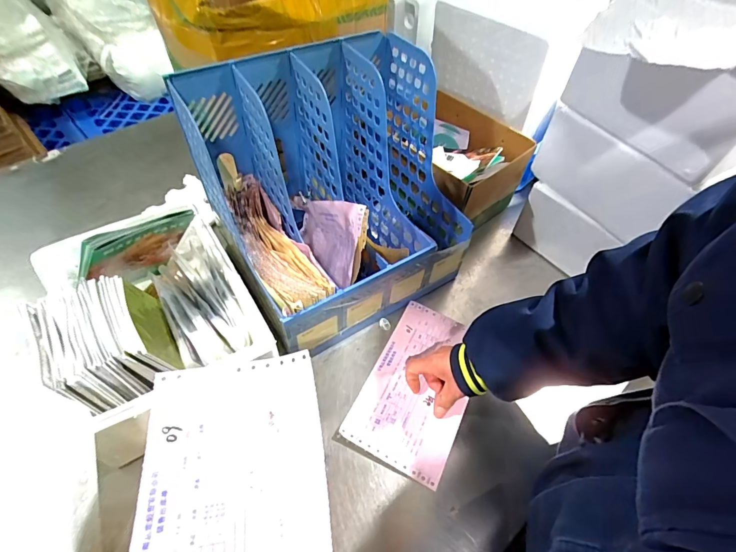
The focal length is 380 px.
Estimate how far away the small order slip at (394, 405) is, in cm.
55.6
